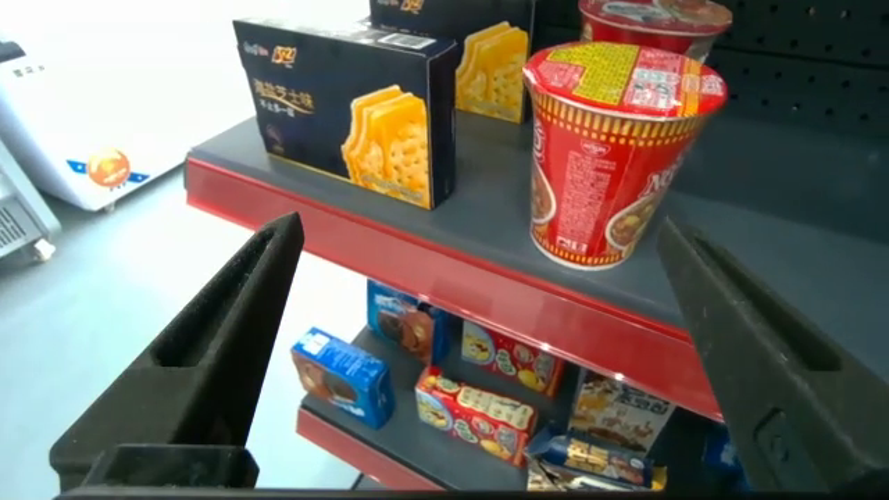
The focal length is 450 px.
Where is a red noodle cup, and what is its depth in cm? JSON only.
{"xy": [618, 146], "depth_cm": 20.5}
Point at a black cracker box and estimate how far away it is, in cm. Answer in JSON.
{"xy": [354, 104], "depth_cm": 30.3}
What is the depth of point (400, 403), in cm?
65.7
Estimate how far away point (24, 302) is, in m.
1.62
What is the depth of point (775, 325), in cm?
8.8
